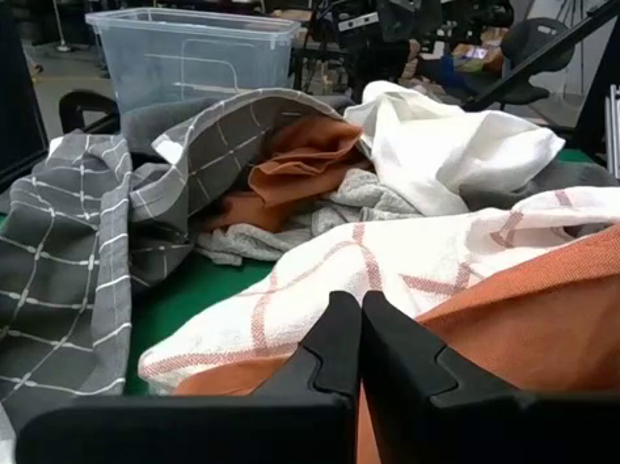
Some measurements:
Q1. Tell me the gap between the fingertips and the grey towel at column 12, row 341. (in inches) Return JSON.
A1. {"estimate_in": 9.8}

